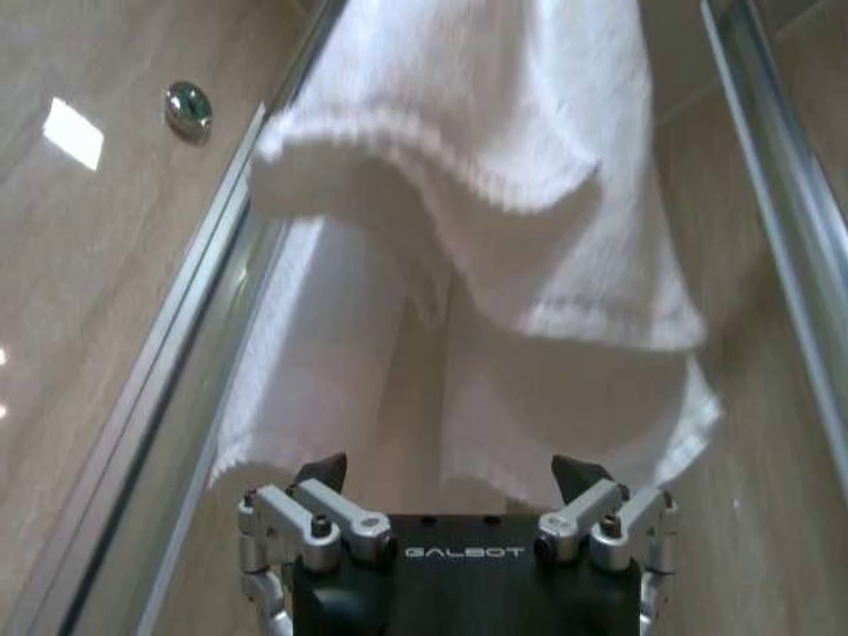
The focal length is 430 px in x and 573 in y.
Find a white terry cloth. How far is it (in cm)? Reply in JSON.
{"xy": [475, 131], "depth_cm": 24.3}
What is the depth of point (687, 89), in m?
1.165
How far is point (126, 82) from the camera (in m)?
0.863
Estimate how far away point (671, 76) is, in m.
1.155
